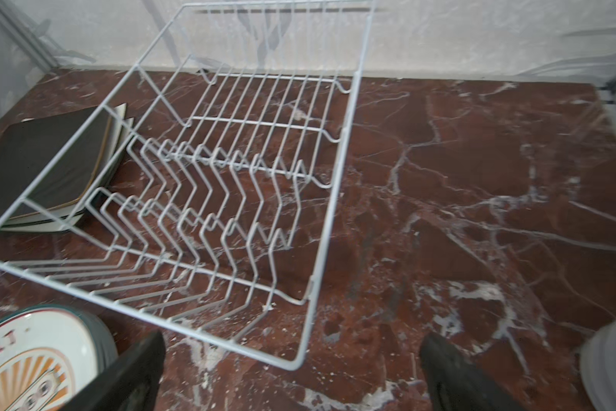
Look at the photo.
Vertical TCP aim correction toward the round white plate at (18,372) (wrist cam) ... down
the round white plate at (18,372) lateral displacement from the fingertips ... 299 mm to the left
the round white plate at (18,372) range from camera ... 287 mm
